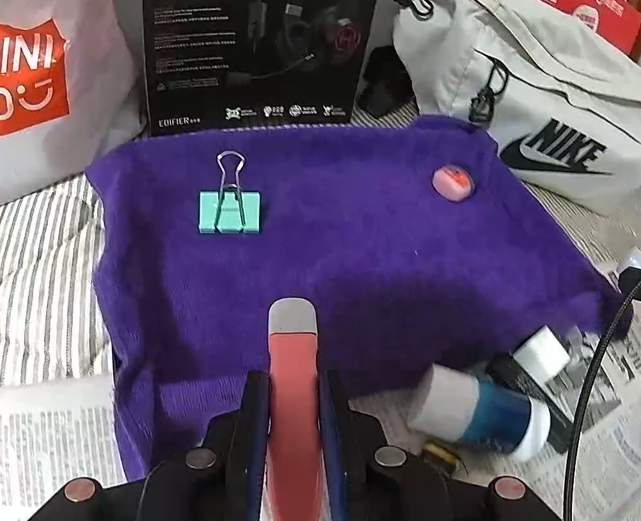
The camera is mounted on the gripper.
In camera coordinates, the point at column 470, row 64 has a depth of 0.322 m.
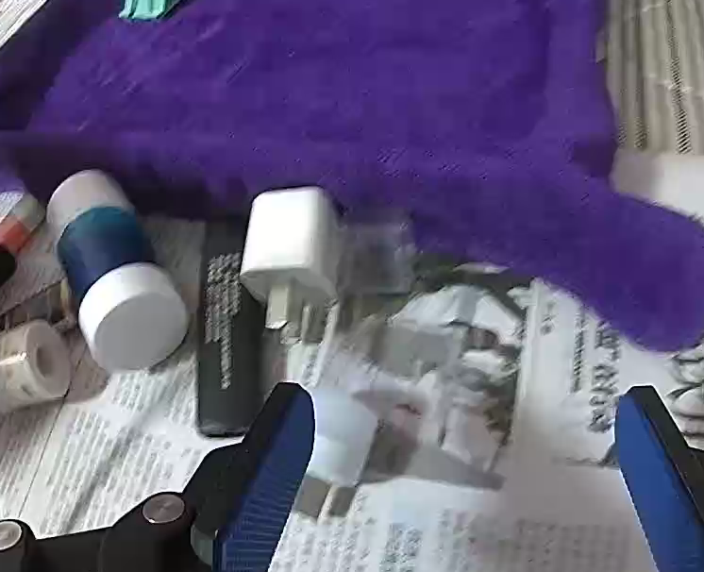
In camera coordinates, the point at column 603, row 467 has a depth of 0.142 m.
